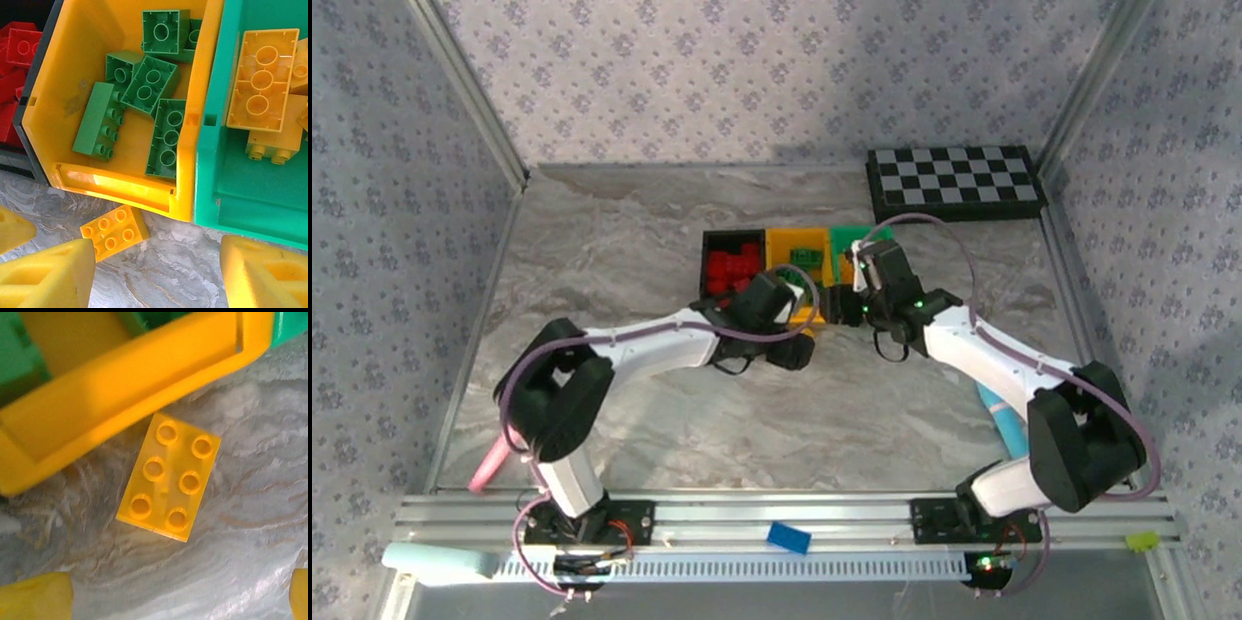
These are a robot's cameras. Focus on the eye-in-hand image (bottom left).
Which has the lower depth value, the spot at x=65, y=337 or the yellow bin at x=119, y=377?
Options: the yellow bin at x=119, y=377 | the spot at x=65, y=337
Answer:
the yellow bin at x=119, y=377
is the table at x=307, y=483 behind the spot at x=204, y=351 depth-wise
Options: No | Yes
Answer:
Yes
Which is closer to where the photo was taken from, the spot at x=266, y=347 or the spot at x=147, y=422?
Options: the spot at x=147, y=422 | the spot at x=266, y=347
Answer:
the spot at x=266, y=347
Is the spot at x=6, y=340 or is the spot at x=95, y=541 the farther one from the camera?
Options: the spot at x=95, y=541 | the spot at x=6, y=340
Answer:
the spot at x=95, y=541
